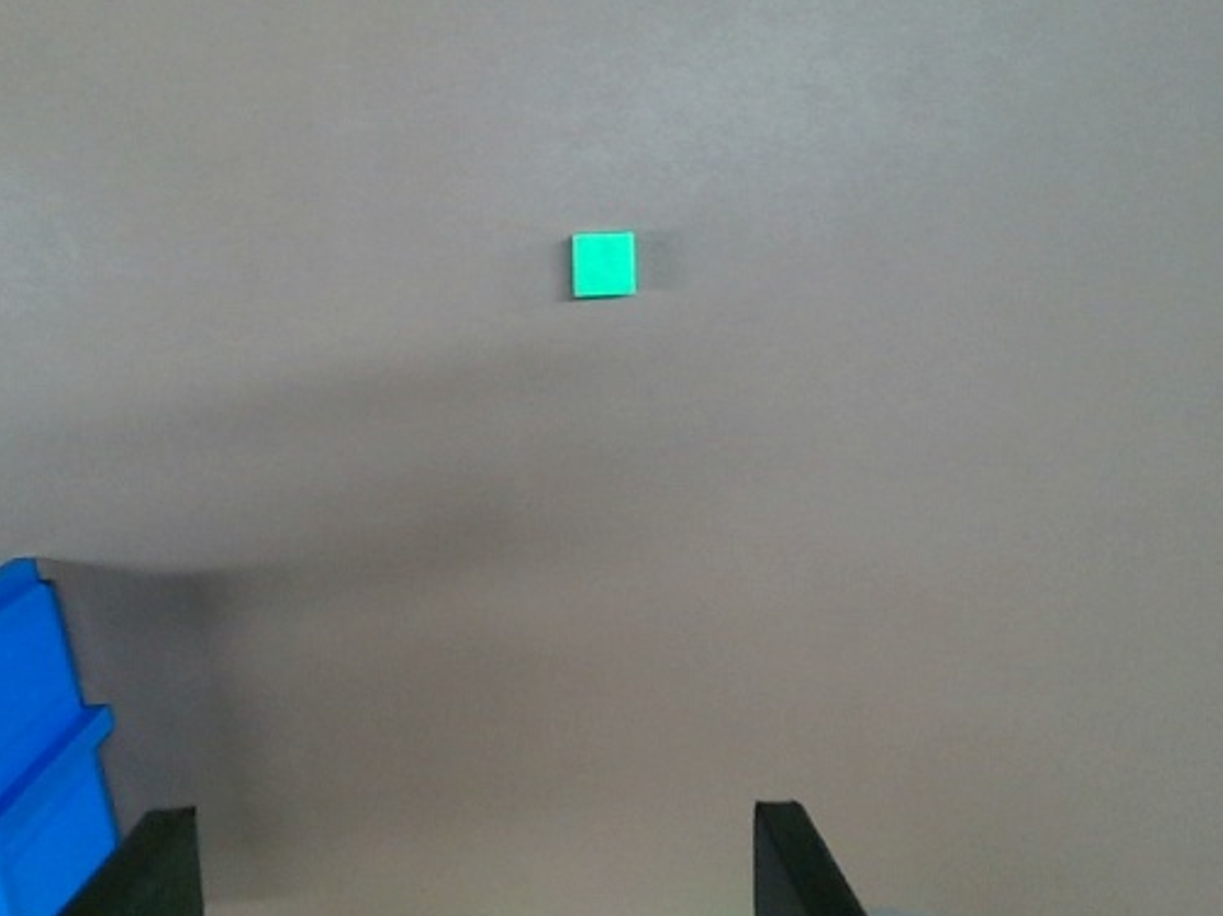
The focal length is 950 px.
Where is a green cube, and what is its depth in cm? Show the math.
Location: (600, 254)
Endpoints: (605, 232), (605, 295)
Apparent size = 295 − 232 = 63 px
Physical size ≈ 3.6 cm
Depth = focal length × physical size ÷ apparent size = 950 × 3.6 ÷ 63 = 54.3 cm
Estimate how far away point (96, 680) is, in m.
0.669
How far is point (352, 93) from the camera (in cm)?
55.6
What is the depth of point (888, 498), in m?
0.605
